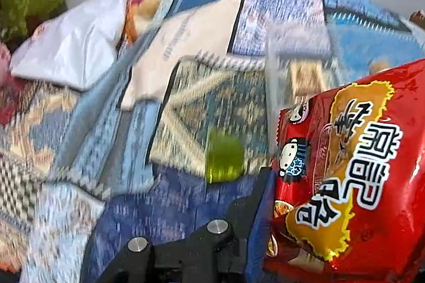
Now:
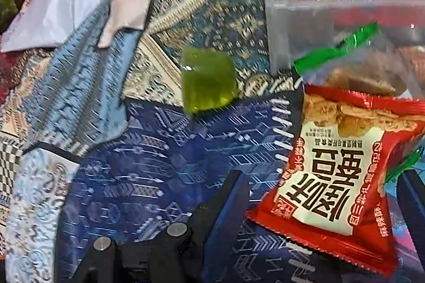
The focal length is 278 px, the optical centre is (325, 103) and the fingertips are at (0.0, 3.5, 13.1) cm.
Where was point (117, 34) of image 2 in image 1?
[141, 101]
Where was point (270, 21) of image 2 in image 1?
[270, 111]
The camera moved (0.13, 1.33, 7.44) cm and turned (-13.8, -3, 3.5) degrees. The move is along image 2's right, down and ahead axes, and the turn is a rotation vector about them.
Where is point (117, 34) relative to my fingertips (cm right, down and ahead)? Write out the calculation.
Match in image 1: (141, 101)
Lens distortion: too large to triangulate
Depth ≈ 23.2 cm
Right of the camera ≈ -22.5 cm
Down from the camera ≈ -7.5 cm
Offset = (right, down, depth) - fingertips = (-22.5, -7.5, 23.2) - (0.0, 3.5, 13.1) = (-22.5, -11.0, 10.1) cm
Is that point where the fingertips would close? no
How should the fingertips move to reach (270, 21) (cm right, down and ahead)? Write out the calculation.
Match in image 1: (270, 111)
Lens distortion: too large to triangulate
Depth ≈ 18.0 cm
Right of the camera ≈ -3.7 cm
Down from the camera ≈ -5.5 cm
Offset = (right, down, depth) - fingertips = (-3.7, -5.5, 18.0) - (0.0, 3.5, 13.1) = (-3.7, -9.0, 4.9) cm
Is that point where the fingertips would close? no
